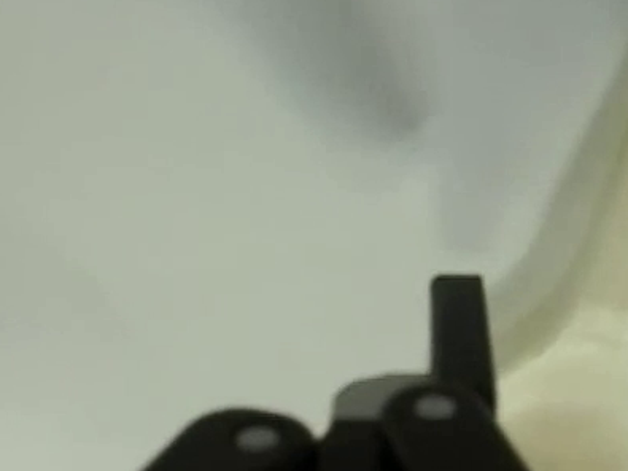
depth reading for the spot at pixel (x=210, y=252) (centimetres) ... 18.9
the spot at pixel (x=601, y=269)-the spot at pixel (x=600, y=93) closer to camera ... spot at pixel (x=600, y=93)
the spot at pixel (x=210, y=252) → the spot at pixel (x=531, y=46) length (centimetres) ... 6.5
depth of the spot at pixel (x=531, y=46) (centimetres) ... 15.0
